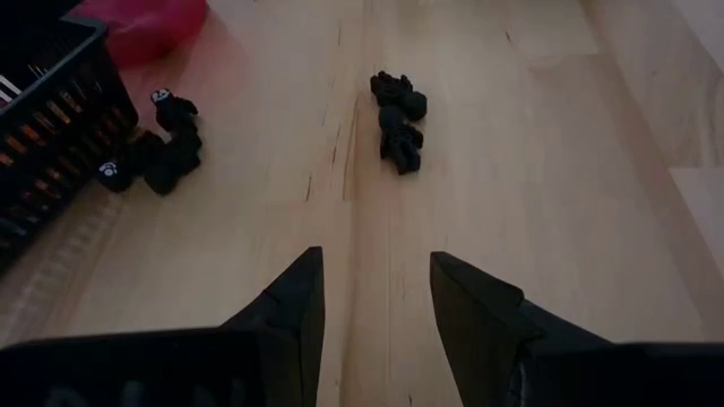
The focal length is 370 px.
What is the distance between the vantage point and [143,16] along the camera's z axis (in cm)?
21.9

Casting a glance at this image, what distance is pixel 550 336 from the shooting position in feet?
0.201

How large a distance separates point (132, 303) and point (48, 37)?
15.1 cm

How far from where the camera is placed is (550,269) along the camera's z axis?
0.139 m

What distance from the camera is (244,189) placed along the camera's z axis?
17.3 centimetres

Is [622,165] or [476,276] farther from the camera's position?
[622,165]

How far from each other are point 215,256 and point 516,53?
188 millimetres

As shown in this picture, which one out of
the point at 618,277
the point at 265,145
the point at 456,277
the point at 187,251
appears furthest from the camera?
the point at 265,145

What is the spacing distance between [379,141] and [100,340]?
15.6cm

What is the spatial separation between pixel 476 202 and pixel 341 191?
6.0 cm

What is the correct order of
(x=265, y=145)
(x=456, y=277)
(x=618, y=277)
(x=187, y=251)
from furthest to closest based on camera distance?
(x=265, y=145) → (x=187, y=251) → (x=618, y=277) → (x=456, y=277)

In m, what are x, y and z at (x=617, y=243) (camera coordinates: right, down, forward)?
(0.098, 0.014, 0.141)

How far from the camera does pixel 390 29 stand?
22.6cm

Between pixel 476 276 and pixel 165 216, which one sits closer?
pixel 476 276

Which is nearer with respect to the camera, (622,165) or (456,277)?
(456,277)

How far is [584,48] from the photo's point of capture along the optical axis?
20.0cm

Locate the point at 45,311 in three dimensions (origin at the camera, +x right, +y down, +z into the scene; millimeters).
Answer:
(-132, 43, 150)

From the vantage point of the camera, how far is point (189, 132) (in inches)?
7.32

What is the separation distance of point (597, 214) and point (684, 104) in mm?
81

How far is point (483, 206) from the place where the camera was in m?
0.156

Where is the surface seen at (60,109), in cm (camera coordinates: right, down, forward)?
(-13.4, -4.3, 16.0)

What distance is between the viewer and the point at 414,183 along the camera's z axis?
0.541 feet
